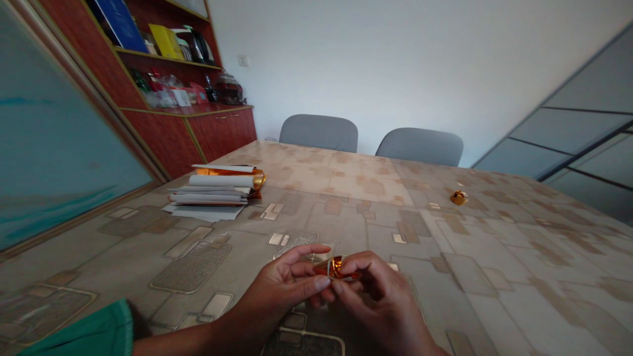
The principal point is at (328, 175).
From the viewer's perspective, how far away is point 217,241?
0.273 meters

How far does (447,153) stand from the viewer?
754 millimetres

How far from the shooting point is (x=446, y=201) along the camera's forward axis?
1.525 feet

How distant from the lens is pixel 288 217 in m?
0.340

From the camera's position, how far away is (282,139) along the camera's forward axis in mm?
813

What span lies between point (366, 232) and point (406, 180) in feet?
1.084

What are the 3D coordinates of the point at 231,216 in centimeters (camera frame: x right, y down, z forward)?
(-20.0, 11.2, 32.2)

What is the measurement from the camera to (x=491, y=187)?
584 millimetres

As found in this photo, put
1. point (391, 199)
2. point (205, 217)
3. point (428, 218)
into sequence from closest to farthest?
point (205, 217) < point (428, 218) < point (391, 199)

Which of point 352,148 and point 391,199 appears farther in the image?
point 352,148

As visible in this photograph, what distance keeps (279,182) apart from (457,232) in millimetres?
469

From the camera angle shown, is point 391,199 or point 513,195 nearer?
point 391,199

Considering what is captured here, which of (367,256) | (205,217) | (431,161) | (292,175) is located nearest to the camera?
(367,256)

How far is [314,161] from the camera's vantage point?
1.996ft

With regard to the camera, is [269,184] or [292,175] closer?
[269,184]

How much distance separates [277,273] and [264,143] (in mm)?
694

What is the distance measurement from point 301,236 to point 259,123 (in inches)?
71.39

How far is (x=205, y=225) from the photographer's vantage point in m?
0.298

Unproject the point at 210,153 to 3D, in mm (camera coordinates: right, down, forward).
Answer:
(-920, -228, 1212)

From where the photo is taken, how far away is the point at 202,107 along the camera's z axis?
135.2cm

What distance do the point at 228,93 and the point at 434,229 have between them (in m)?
1.853

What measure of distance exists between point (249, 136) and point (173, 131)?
2.298 feet

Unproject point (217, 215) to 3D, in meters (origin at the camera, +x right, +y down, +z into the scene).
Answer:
(-0.229, 0.108, 0.320)
